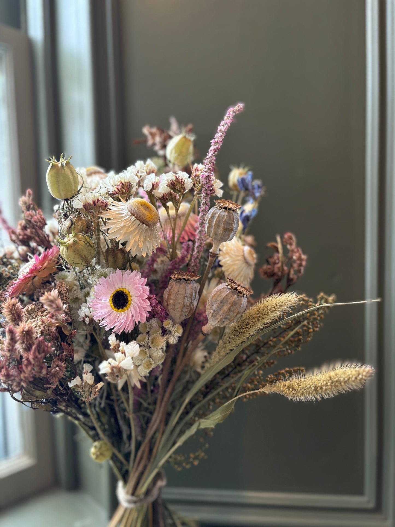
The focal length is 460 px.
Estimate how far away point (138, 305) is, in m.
0.333
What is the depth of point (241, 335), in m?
0.348
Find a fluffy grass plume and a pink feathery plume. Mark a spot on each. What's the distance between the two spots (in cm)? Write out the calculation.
Fluffy grass plume: at (323, 383), depth: about 31.9 cm
Pink feathery plume: at (208, 183), depth: about 34.6 cm
Offset across the image: about 16.3 cm
Depth offset = 34.6 - 31.9 = 2.7 cm
Distance = sqrt(offset across the image^2 + depth offset^2) = sqrt(16.3^2 + 2.7^2) = 16.5 cm
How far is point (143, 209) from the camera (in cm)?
33.5
